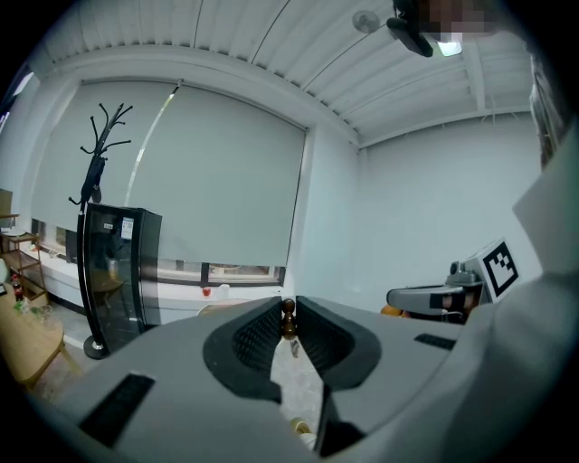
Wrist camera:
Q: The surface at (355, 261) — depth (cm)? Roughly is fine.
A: 195 cm
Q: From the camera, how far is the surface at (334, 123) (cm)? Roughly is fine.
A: 157 cm
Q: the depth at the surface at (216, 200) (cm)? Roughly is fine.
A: 119 cm
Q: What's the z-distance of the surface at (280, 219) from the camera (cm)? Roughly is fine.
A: 155 cm
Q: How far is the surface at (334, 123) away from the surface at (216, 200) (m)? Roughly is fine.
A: 1.84 m
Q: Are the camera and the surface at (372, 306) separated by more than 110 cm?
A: Yes
